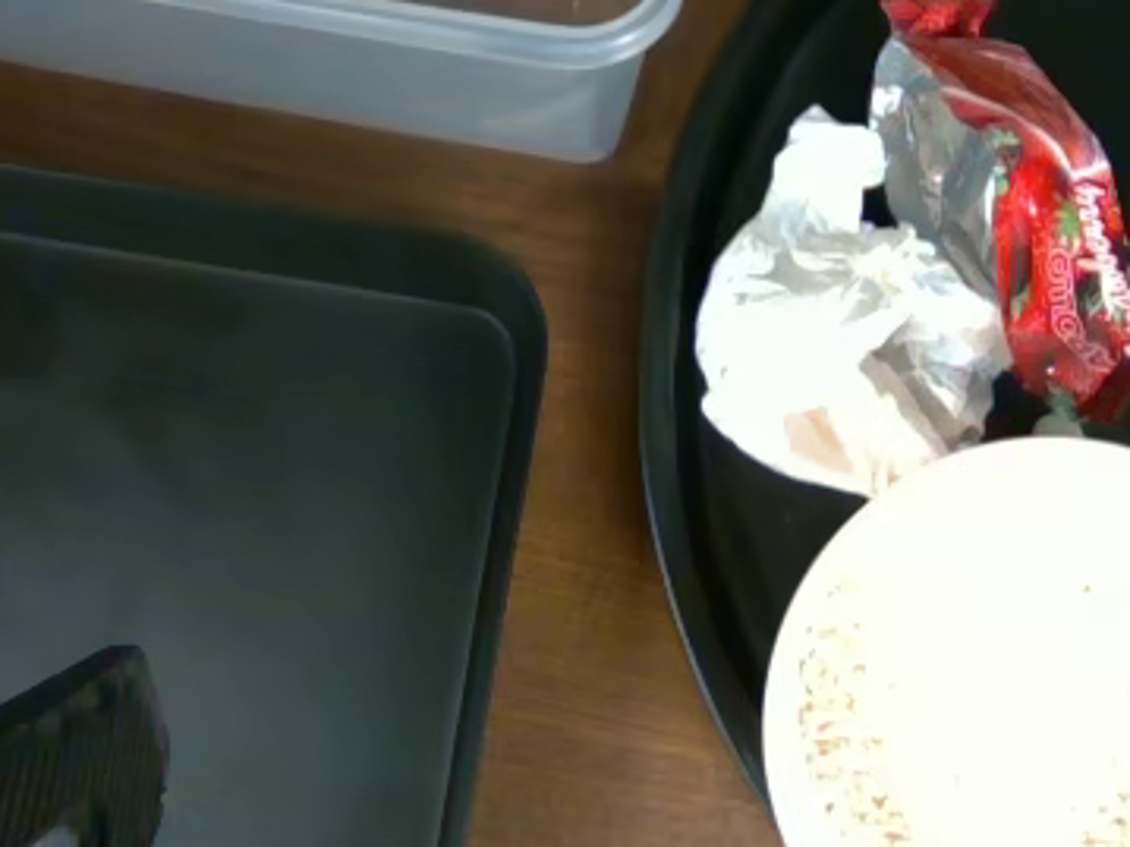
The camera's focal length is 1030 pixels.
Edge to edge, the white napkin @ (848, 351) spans 7.0 centimetres.
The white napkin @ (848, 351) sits 23.3 centimetres from the camera.
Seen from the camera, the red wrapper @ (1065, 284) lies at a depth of 23.5 centimetres.
